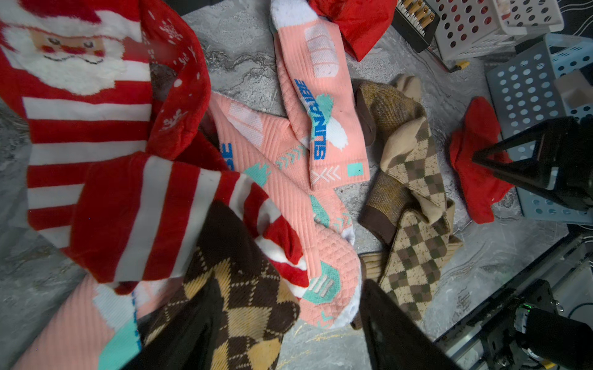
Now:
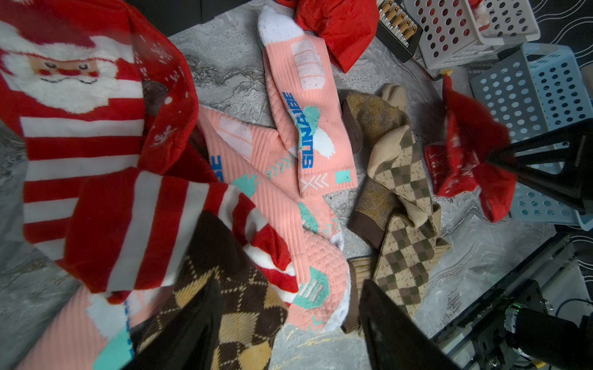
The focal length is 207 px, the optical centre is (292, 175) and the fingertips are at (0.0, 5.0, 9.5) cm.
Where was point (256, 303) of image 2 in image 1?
[268, 298]
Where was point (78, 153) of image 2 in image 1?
[84, 137]
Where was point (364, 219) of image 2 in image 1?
[375, 214]
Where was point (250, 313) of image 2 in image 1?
[263, 308]
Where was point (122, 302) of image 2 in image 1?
[130, 293]
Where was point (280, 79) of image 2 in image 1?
[292, 65]
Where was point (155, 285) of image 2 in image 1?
[163, 276]
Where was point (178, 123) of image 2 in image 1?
[188, 106]
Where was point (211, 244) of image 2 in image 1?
[222, 235]
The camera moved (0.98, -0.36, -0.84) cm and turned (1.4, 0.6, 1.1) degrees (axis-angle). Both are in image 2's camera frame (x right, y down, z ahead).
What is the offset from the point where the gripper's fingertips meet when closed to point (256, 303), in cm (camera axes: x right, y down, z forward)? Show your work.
Same point in image 1: (268, 298)
Lens distortion: small
Without the rotation = (268, 298) rotated by (-1.4, -0.6, -1.1) degrees = (268, 306)
Parallax in x = 268 - 256 = 12 px
Pixels from centre = 268 - 292 = -24 px
Depth = (focal length * move right - pixels from centre * move ahead) / parallax = (207 * 0.98 - (-24) * (-0.84)) / 12 = (202.86 - 20.16) / 12 = 182.7 / 12 = 15.2 cm
Right of the camera ~ -2.7 cm
Down from the camera ~ 8.8 cm
Offset = (right, down, depth) - fingertips = (-2.7, 8.8, 15.2) - (0.0, 5.0, 9.5) = (-2.7, 3.8, 5.7) cm
Between the fingers? no
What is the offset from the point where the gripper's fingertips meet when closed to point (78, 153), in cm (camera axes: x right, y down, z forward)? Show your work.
Same point in image 1: (84, 137)
Lens distortion: small
Without the rotation = (84, 137) rotated by (-1.4, -0.6, -1.1) degrees = (80, 146)
Parallax in y = 146 - 153 = -7 px, too small to triangulate
Estimated depth ~ 16.4 cm
Right of the camera = (x - centre x) * depth / focal length = (78 - 292) * 16.4 / 207 = -17.0 cm
Down from the camera = (y - centre y) * depth / focal length = (153 - 175) * 16.4 / 207 = -1.7 cm
Offset = (right, down, depth) - fingertips = (-17.0, -1.7, 16.4) - (0.0, 5.0, 9.5) = (-17.0, -6.7, 6.9) cm
Between the fingers? no
